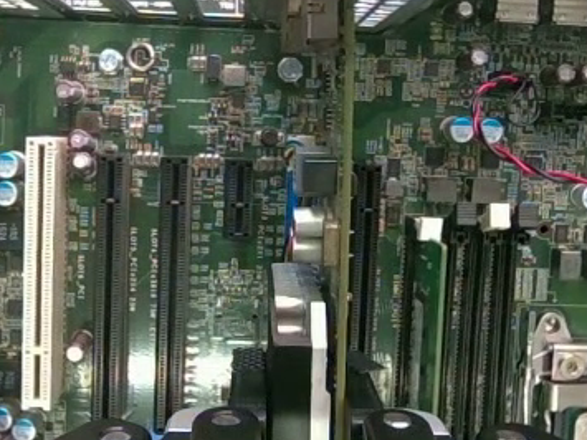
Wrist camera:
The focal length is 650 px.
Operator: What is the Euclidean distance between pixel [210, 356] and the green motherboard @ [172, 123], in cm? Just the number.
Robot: 7.9
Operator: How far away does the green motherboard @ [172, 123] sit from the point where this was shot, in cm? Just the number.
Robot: 21.1
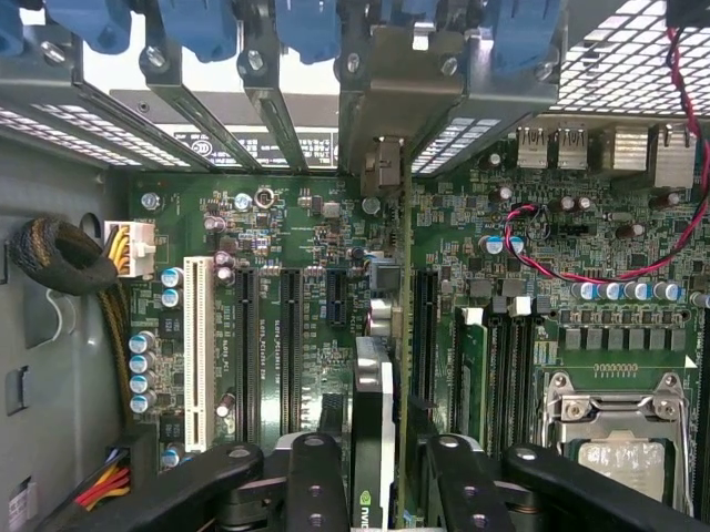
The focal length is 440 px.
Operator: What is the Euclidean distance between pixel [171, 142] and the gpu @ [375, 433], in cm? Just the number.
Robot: 11.4
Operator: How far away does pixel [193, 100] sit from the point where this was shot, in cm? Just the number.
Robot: 10.2
